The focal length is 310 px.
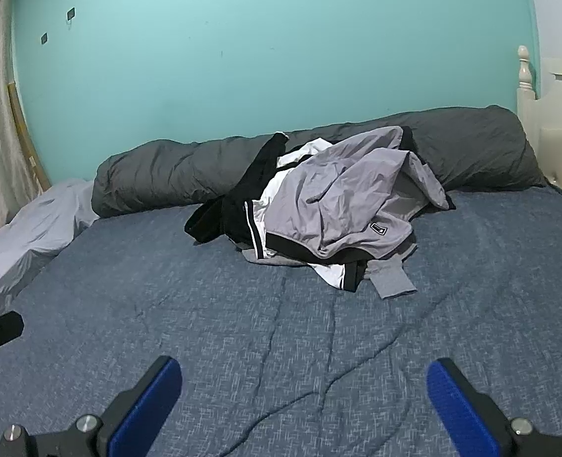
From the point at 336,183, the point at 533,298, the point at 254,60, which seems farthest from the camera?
the point at 254,60

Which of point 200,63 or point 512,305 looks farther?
point 200,63

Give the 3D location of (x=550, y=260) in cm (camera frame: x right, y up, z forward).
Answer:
(65.7, -5.1, 53.3)

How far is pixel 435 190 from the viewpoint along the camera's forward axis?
0.838 m

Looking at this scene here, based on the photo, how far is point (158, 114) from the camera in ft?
4.514

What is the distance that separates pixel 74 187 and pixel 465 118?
6.068ft

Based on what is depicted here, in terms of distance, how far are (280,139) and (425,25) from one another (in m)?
0.791

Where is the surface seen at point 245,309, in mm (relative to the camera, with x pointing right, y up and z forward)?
(-75, -163, 609)

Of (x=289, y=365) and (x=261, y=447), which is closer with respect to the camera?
(x=261, y=447)

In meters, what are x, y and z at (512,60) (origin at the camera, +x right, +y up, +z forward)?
(0.960, 0.781, 0.895)

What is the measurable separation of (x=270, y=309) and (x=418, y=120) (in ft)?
2.883

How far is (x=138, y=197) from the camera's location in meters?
1.161

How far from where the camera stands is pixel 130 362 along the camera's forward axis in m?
0.509

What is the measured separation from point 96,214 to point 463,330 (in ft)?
4.869

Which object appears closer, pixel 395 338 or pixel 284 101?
pixel 395 338

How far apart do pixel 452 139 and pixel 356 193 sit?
1.536 ft

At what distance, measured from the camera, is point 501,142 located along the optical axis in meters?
0.829

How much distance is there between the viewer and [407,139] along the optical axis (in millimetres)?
915

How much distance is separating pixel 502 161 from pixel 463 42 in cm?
56.8

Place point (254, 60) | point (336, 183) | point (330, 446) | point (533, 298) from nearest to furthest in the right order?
point (330, 446) < point (533, 298) < point (336, 183) < point (254, 60)

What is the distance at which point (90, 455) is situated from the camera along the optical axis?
49 millimetres

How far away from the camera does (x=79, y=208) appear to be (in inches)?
48.43

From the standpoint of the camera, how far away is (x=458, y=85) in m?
1.033
